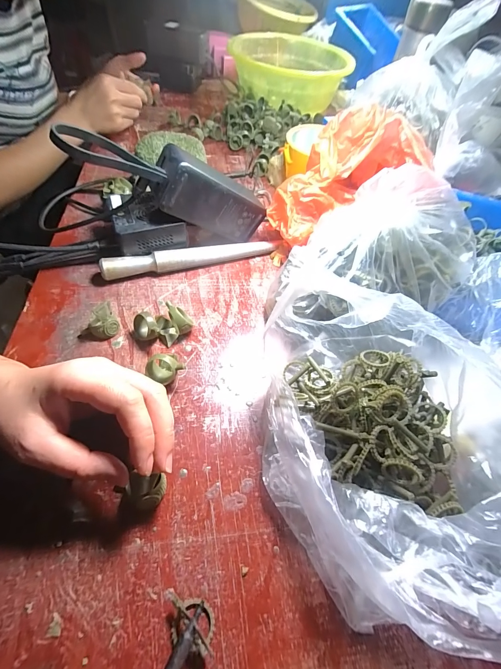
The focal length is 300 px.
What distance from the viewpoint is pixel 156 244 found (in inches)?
13.53

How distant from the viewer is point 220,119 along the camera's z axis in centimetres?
60.1

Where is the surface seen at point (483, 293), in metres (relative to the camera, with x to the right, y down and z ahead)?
(0.219, -0.039, 0.282)

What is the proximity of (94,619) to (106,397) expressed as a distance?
0.133m

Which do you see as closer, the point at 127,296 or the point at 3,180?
the point at 127,296

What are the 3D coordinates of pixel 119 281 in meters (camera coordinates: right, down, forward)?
(-0.147, -0.060, 0.338)

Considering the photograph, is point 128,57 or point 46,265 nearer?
point 46,265

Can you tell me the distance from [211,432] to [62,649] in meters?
0.147

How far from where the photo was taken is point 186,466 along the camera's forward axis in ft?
0.769

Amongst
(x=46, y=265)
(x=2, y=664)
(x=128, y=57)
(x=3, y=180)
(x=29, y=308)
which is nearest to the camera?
(x=2, y=664)

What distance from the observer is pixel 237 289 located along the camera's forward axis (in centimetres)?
35.1

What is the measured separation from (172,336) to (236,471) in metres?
0.139

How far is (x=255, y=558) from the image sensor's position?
0.204 m

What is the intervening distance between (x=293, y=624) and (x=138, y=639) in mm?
94

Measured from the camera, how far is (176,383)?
275 millimetres

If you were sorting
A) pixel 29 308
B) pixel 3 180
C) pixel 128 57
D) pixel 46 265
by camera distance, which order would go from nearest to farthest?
pixel 29 308, pixel 46 265, pixel 3 180, pixel 128 57

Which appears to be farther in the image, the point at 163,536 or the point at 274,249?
the point at 274,249

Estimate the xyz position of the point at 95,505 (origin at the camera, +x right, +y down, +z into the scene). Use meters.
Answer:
(-0.111, 0.123, 0.215)

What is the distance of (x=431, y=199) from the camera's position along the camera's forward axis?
26.7 centimetres

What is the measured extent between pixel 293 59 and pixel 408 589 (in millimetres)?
1049

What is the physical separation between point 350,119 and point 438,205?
0.498ft

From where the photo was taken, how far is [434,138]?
386mm

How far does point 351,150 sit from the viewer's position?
35.3 centimetres
